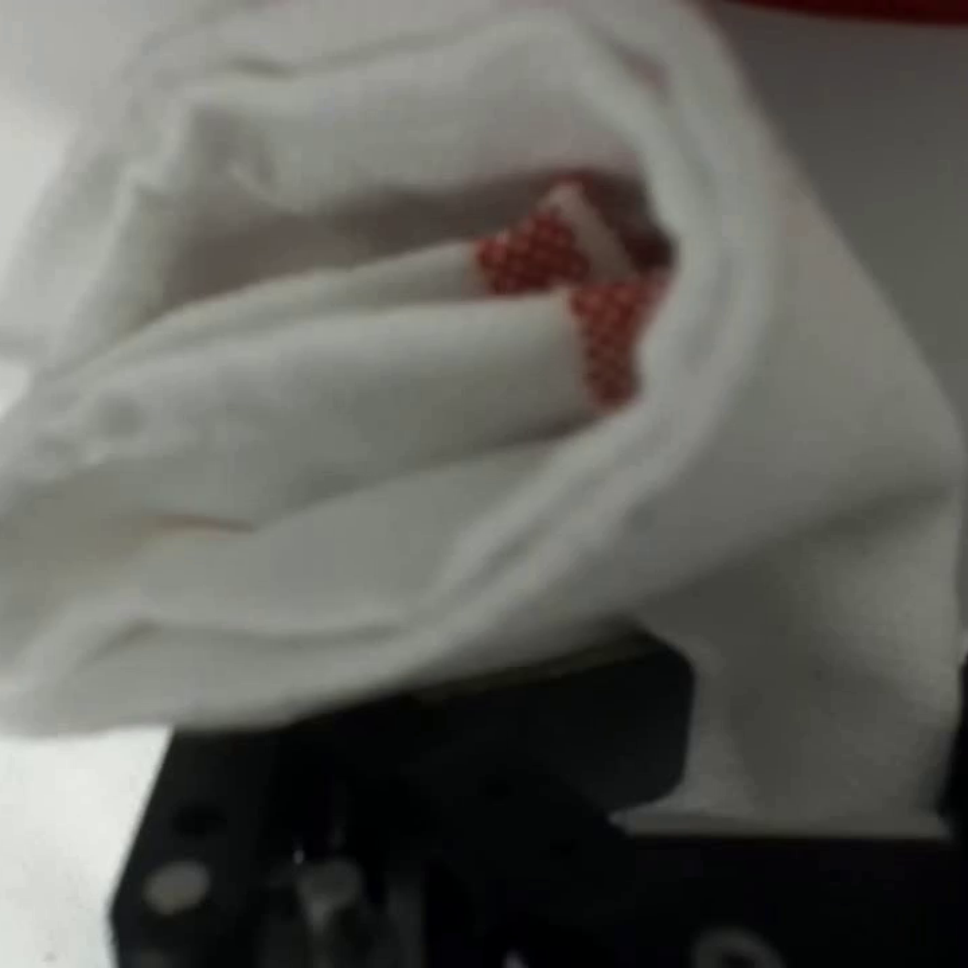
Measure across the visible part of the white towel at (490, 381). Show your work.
True span ≈ 13.5 cm
Edges: (1, 328), (955, 433)
Apparent span = √((955 - 1)² + (433 - 328)²) = 960 px
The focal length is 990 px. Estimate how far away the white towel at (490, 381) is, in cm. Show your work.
Depth = focal length · true span / apparent span = 990 · 13.5 / 960 = 13.9 cm
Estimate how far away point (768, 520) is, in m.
0.128
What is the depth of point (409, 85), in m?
0.122
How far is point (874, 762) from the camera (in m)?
0.120
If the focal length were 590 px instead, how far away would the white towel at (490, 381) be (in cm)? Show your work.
Depth = focal length · true span / apparent span = 590 · 13.5 / 960 = 8.3 cm
